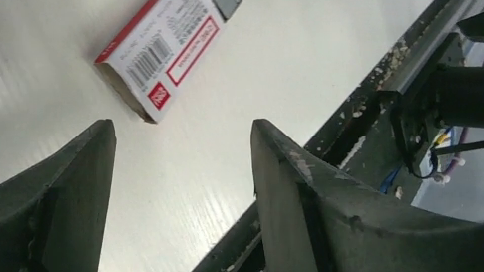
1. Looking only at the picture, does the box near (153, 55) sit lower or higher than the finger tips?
Higher.
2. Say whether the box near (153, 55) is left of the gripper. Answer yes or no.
Yes
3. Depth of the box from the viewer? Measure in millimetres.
Roughly 196mm.
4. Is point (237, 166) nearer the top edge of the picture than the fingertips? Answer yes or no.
No.
